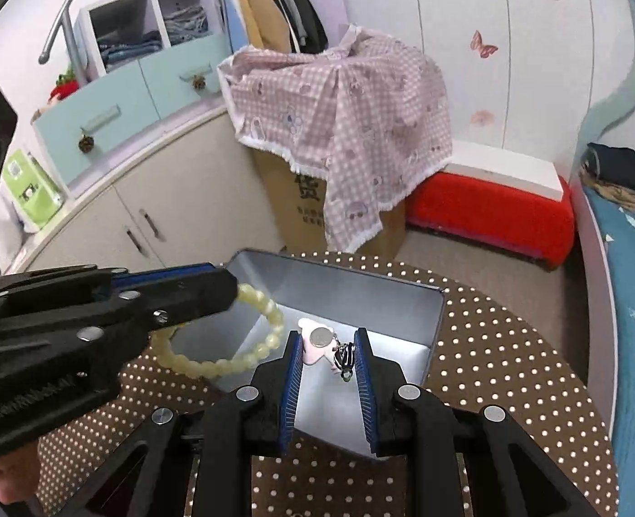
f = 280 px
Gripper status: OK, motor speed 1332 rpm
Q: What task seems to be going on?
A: Grippers seem to be moving a beaded bracelet and a small pink item into or out of a tray.
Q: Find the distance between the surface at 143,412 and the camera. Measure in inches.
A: 7.3
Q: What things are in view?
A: A grey tray, a pale beaded bracelet, a small pink item, black grippers, a polka-dot tablecloth, a checked cloth over a cardboard box, a red bench and cabinets.
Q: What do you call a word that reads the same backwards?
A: A palindrome
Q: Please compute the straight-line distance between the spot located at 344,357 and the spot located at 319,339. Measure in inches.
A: 0.5
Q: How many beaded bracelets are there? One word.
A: One
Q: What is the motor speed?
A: 1332 rpm
